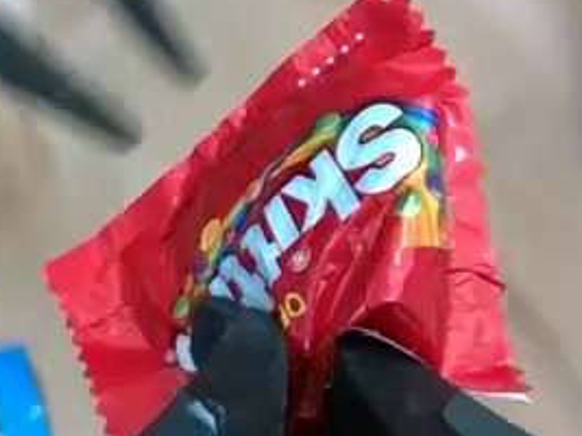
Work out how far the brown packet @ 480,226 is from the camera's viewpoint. not in frame
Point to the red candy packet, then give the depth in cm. 310,256, 10.1 centimeters
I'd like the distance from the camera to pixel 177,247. 12.3 centimeters
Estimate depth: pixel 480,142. 18.2 centimeters
